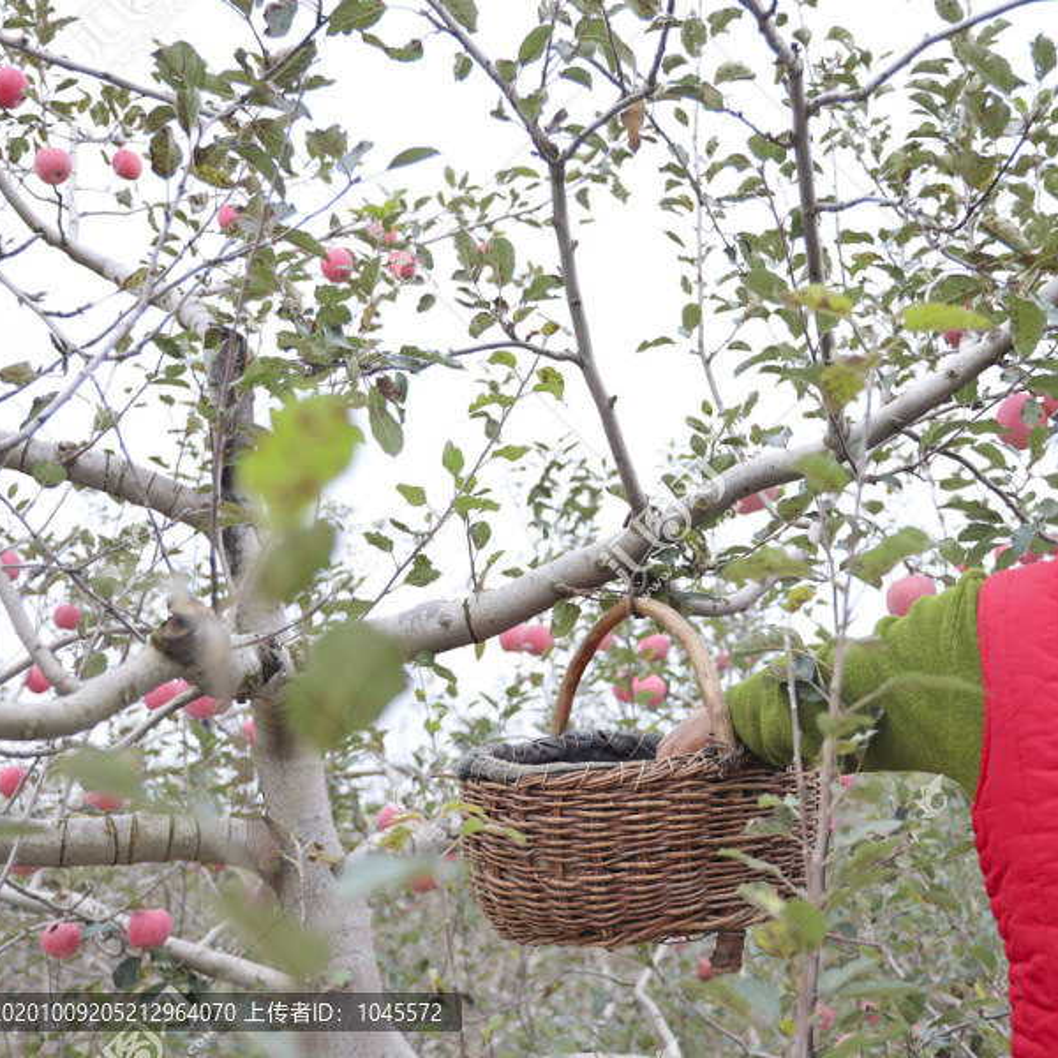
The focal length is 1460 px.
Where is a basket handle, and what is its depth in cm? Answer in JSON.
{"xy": [678, 635], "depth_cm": 149.0}
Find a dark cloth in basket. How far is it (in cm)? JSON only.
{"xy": [554, 755], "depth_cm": 166.1}
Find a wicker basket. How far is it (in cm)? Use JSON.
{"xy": [623, 822], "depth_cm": 137.5}
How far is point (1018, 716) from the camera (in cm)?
127.8
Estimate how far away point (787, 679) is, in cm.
139.8
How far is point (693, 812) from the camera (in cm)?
139.1
